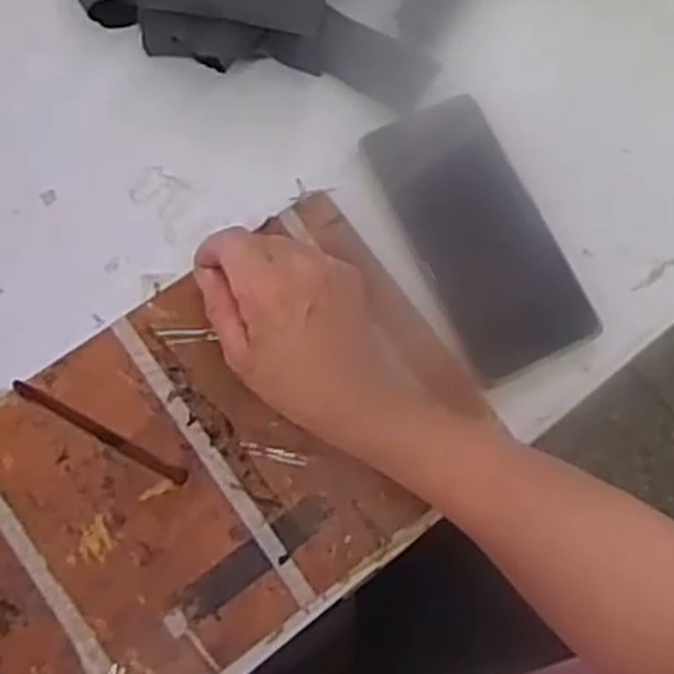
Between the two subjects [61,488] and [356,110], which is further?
[356,110]

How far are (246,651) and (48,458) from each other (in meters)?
0.14

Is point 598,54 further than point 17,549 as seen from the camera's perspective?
Yes

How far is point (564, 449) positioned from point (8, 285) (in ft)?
3.08

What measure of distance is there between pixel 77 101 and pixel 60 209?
0.07 metres

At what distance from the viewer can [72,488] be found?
0.48 m

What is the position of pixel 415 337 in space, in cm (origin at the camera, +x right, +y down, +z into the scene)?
(4.4, 0.0, 50.9)

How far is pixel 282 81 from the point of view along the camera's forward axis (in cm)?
54.7

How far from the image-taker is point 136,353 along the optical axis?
0.50 m

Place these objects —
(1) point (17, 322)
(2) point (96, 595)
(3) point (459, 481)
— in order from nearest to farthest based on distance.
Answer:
(3) point (459, 481), (2) point (96, 595), (1) point (17, 322)

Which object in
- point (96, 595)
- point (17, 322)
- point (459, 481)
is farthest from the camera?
point (17, 322)

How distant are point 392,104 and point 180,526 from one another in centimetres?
27.3

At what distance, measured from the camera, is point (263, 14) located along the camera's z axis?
0.51m

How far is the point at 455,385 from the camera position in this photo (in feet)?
1.64

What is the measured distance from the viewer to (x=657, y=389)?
52.37 inches

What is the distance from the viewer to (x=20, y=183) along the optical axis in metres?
0.54

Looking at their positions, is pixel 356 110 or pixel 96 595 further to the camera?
pixel 356 110

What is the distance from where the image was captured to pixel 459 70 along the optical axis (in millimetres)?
553

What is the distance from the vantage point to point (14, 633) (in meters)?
0.47

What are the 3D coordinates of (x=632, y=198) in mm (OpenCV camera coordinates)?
(177, -83, 540)

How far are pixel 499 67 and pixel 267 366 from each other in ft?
0.83

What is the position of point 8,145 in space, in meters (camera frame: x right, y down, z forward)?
(-0.196, -0.115, 0.545)

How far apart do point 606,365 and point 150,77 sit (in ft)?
1.04
